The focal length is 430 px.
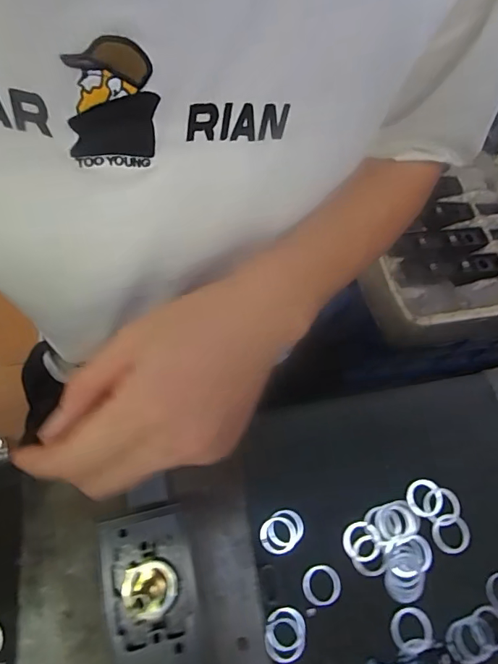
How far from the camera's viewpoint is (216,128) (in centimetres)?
21.1

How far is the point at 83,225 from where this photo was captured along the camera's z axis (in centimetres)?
24.3

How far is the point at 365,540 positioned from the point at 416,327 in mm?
306

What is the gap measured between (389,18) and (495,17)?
66 millimetres

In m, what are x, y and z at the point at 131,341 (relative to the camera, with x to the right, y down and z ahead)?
(-0.061, 0.005, 0.222)

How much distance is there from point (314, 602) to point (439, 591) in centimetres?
8.9

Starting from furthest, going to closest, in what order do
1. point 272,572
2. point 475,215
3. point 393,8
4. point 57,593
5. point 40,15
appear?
1. point 475,215
2. point 272,572
3. point 57,593
4. point 393,8
5. point 40,15

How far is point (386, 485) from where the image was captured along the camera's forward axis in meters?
0.331

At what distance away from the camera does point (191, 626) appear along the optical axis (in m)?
0.223

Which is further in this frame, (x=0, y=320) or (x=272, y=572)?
(x=0, y=320)

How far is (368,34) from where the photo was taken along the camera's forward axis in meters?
0.207

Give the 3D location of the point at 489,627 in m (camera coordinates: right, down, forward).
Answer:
(0.163, 0.201, 0.297)

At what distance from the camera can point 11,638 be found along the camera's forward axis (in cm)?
27.4

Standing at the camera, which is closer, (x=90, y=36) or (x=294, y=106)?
(x=90, y=36)

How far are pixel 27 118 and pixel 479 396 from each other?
14.54 inches

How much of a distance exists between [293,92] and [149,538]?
0.245m

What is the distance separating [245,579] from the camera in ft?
0.915

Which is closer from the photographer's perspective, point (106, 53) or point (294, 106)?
point (106, 53)

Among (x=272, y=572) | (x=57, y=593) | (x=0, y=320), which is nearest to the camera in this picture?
(x=57, y=593)

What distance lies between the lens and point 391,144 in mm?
329

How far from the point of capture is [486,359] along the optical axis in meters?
0.917

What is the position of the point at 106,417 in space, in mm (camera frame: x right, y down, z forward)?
(-67, 41, 203)

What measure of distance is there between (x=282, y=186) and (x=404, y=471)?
0.764 ft
